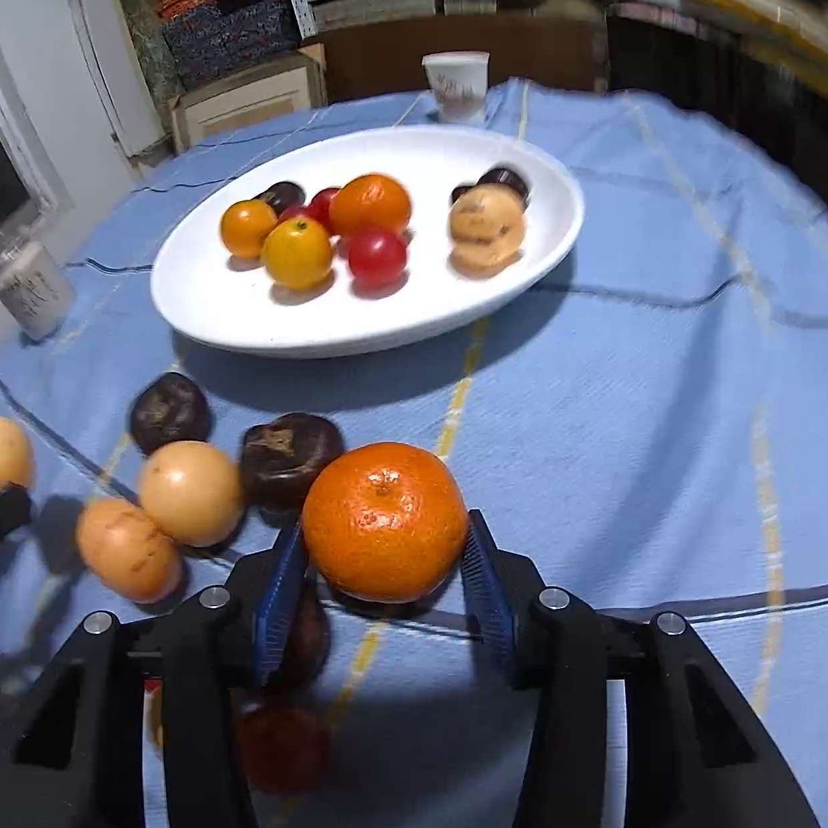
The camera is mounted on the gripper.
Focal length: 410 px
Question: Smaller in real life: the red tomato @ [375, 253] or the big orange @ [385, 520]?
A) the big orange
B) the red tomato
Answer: B

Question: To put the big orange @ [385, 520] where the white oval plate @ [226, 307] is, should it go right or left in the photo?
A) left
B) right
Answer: A

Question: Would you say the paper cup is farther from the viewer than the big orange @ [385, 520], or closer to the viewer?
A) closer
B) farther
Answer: B

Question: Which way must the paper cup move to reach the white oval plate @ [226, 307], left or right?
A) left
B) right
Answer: A

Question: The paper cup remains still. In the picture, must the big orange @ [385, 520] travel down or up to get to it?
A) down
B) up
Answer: B

